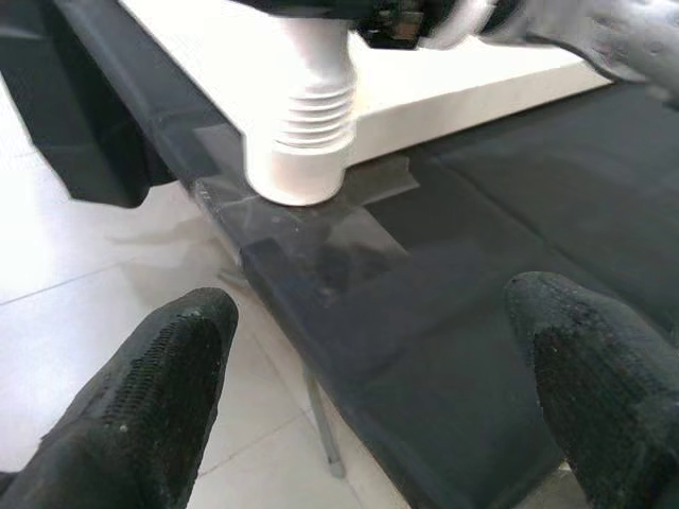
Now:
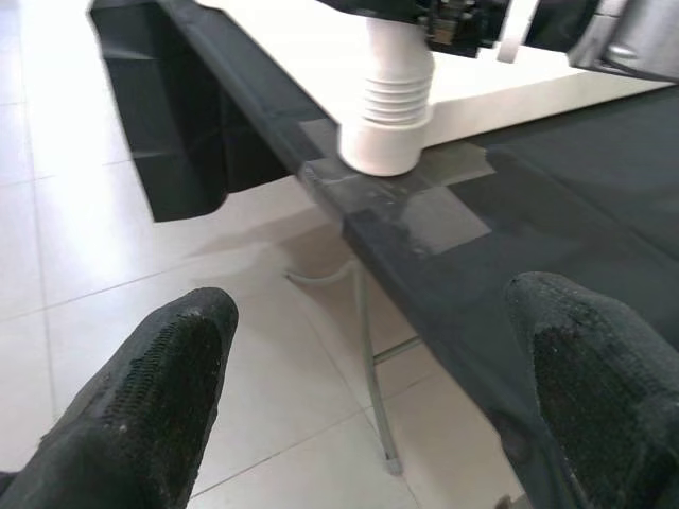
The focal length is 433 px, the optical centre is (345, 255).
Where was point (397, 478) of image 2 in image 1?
[340, 481]
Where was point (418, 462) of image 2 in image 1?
[360, 461]
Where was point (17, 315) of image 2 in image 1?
out of view
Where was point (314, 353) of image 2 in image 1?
[251, 356]
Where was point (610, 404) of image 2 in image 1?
on the gripper
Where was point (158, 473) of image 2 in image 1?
on the gripper
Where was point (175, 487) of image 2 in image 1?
on the gripper
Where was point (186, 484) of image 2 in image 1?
on the gripper
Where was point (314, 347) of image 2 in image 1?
[251, 349]
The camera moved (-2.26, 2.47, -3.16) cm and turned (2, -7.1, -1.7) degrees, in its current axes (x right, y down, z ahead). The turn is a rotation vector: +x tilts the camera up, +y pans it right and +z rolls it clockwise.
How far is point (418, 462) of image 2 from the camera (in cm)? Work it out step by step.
Same point in image 1: (360, 461)
Lens distortion: small
Without the rotation = (360, 461) rotated by (-2, 7.1, 1.7) degrees = (408, 484)
Disparity in y = 484 - 462 = 22 px
Pixels from centre = 484 - 255 = 229 px
Depth = (focal length * move down - pixels from centre * move ahead) / disparity = (433 * 2.47 - 229 * (-3.16)) / 22 = (1069.51 - (-723.64)) / 22 = 1793.15 / 22 = 81.5 cm
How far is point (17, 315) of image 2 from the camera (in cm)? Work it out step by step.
Same point in image 1: out of view, so can't triangulate
Estimated depth ~ 91.4 cm
